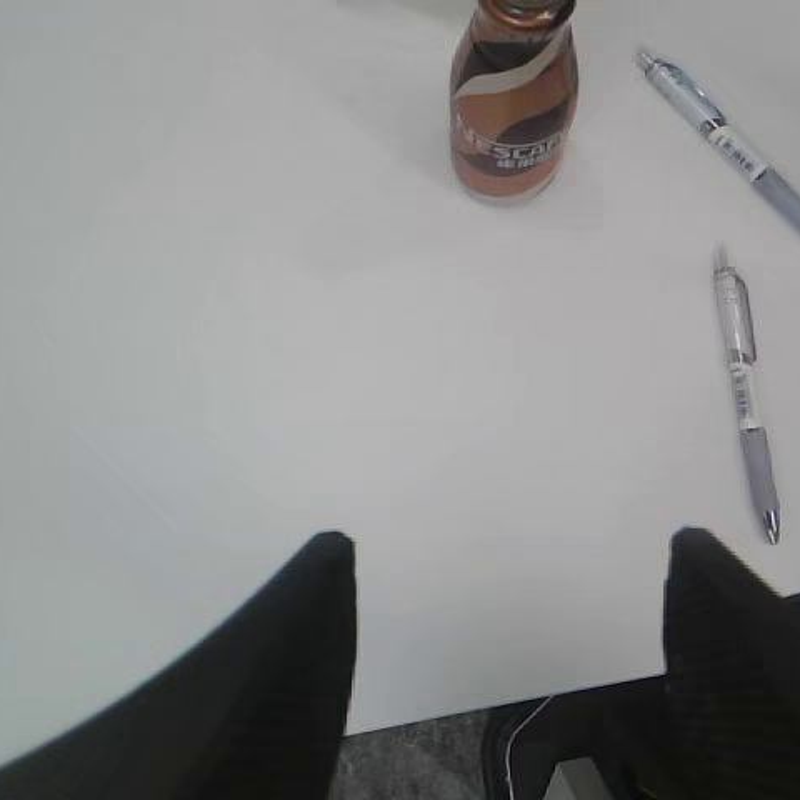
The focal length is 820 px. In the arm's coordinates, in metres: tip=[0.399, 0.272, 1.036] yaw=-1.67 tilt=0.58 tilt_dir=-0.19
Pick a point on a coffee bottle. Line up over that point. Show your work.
Coffee bottle: at (514, 65)
Spot straight below the gripper: (468, 560)
Error right in the image: about 0.011 m
Error up in the image: about 0.189 m
Image right, in the arm's axes = (cos(yaw), sin(yaw)) = (cos(-1.67), sin(-1.67)) = (-0.099, -0.995)
Image up, in the arm's axes = (-sin(yaw), cos(yaw)) = (0.995, -0.099)
Move = error right * image right + error up * image up = 0.011 * (-0.099, -0.995) + 0.189 * (0.995, -0.099) = (0.187, -0.030) m
Goal = tip + move = (0.399, 0.272) + (0.187, -0.030) = (0.586, 0.242) m
Distance to move = sqrt(0.187^2 + (-0.030)^2) = 0.189 m
Lined up already (within 0.02 m)? 0.189 >= 0.02, so no
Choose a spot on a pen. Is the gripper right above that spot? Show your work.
Pen: at (684, 92)
Spot straight below the gripper: (468, 560)
Error right in the image: about 0.110 m
Error up in the image: about 0.246 m
Image right, in the arm's axes = (cos(yaw), sin(yaw)) = (cos(-1.67), sin(-1.67)) = (-0.099, -0.995)
Image up, in the arm's axes = (-sin(yaw), cos(yaw)) = (0.995, -0.099)
Move = error right * image right + error up * image up = 0.110 * (-0.099, -0.995) + 0.246 * (0.995, -0.099) = (0.234, -0.134) m
Goal = tip + move = (0.399, 0.272) + (0.234, -0.134) = (0.633, 0.138) m
Distance to move = sqrt(0.234^2 + (-0.134)^2) = 0.270 m
Lined up (within 0.02 m)? 0.270 >= 0.02, so no
